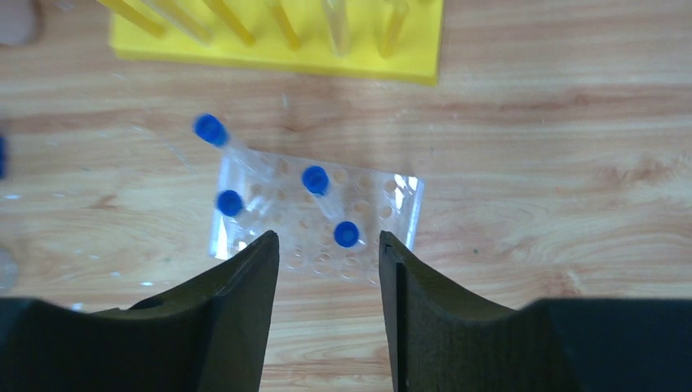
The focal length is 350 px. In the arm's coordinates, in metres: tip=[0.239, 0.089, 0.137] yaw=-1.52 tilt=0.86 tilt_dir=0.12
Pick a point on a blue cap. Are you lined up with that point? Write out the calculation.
Blue cap: at (210, 130)
Where the gripper would land if lowered straight down: (345, 219)
Error right in the picture ~ -0.063 m
Error up in the picture ~ 0.051 m
Picture right, in the arm's axes = (cos(yaw), sin(yaw)) = (cos(-1.52), sin(-1.52)) = (0.051, -0.999)
Picture up, in the arm's axes = (-sin(yaw), cos(yaw)) = (0.999, 0.051)
Move = error right * picture right + error up * picture up = -0.063 * (0.051, -0.999) + 0.051 * (0.999, 0.051) = (0.048, 0.066) m
Goal = tip + move = (0.239, 0.089) + (0.048, 0.066) = (0.287, 0.155) m
Length of the move = sqrt(0.048**2 + 0.066**2) = 0.082 m
Lined up (within 0.02 m)? 0.082 >= 0.02, so no
